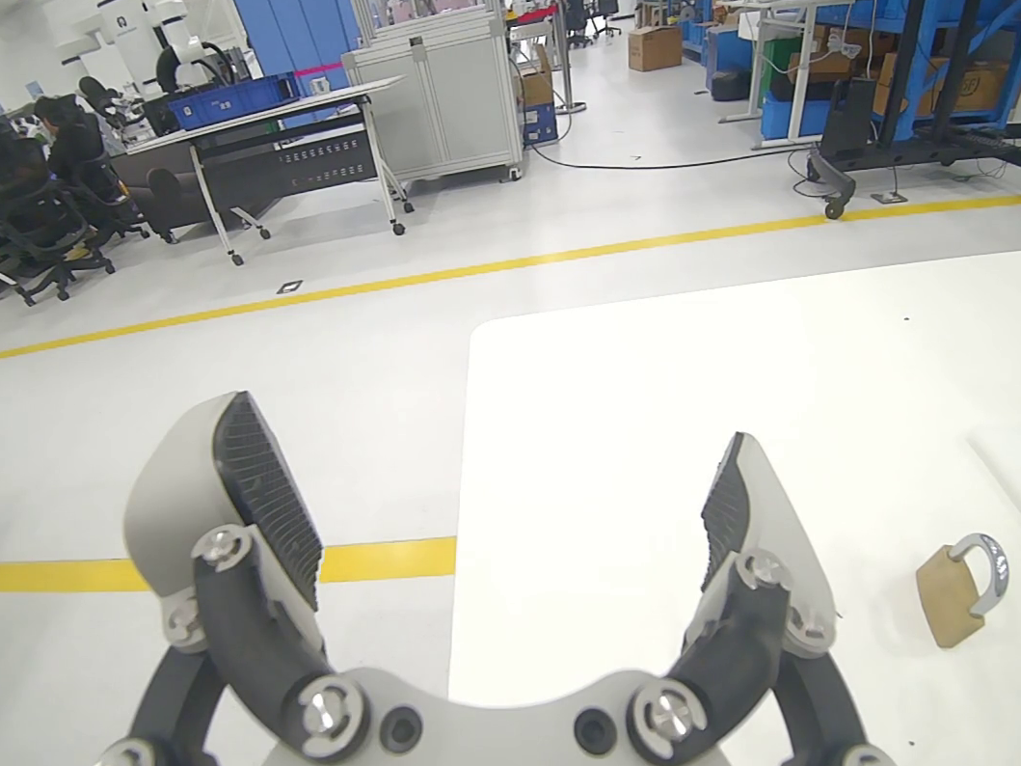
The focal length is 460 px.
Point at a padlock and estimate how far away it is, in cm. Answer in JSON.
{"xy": [957, 590], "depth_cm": 22.1}
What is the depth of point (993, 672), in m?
0.215
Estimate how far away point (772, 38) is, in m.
2.880
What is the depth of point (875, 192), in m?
2.178
